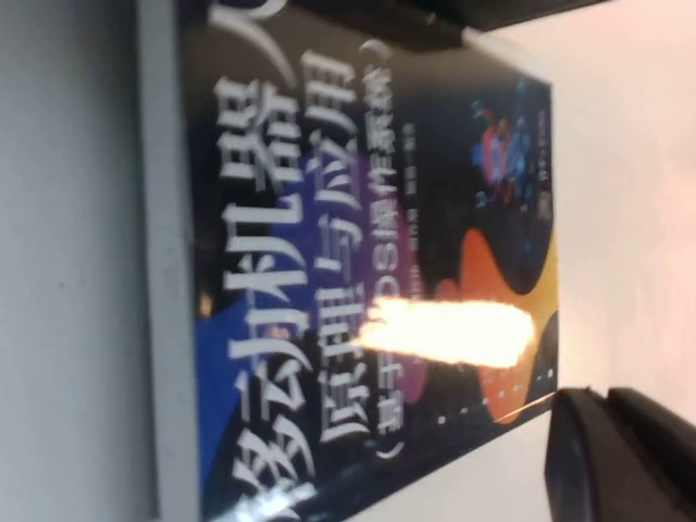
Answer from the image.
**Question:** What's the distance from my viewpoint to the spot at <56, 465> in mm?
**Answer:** 169 mm

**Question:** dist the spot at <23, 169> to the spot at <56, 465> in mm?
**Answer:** 77 mm

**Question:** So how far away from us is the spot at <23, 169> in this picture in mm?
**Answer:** 168 mm

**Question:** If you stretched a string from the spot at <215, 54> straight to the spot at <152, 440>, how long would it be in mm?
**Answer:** 110 mm

